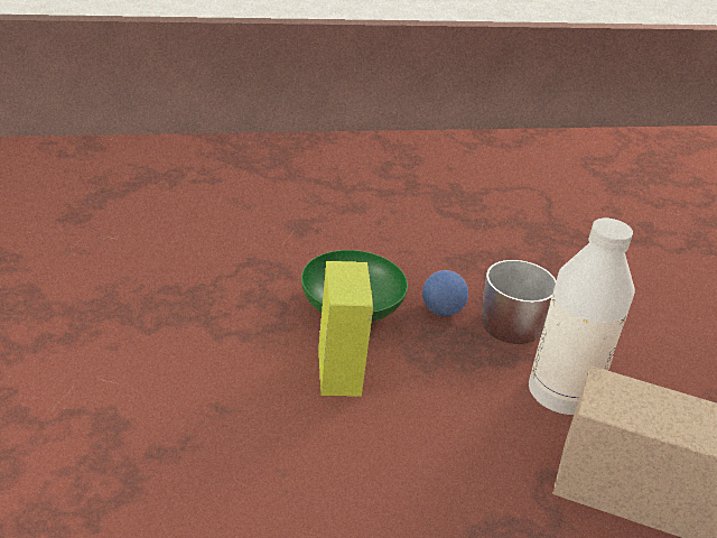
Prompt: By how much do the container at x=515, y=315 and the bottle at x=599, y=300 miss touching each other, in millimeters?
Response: approx. 30 millimeters

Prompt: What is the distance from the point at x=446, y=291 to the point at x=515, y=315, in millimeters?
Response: approx. 66 millimeters

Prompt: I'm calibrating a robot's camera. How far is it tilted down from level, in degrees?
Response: approx. 35°

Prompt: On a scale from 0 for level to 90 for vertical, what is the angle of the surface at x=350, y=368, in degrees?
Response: approx. 90°

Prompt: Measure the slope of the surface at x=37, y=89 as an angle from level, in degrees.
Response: approx. 90°

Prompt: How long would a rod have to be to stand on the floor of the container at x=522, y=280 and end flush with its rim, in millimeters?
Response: approx. 46 millimeters

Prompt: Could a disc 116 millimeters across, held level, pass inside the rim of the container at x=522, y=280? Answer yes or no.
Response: no

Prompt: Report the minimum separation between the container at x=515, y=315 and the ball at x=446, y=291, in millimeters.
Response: approx. 13 millimeters

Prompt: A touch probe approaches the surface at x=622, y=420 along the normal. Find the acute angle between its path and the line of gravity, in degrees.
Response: approx. 1°

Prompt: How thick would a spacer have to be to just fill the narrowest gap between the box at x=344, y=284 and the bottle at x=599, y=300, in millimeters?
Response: approx. 146 millimeters

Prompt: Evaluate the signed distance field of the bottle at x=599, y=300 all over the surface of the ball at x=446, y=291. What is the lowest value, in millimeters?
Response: approx. 87 millimeters

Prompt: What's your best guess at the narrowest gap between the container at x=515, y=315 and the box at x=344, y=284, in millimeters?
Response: approx. 123 millimeters

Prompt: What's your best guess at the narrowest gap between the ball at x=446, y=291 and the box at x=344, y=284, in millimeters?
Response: approx. 83 millimeters

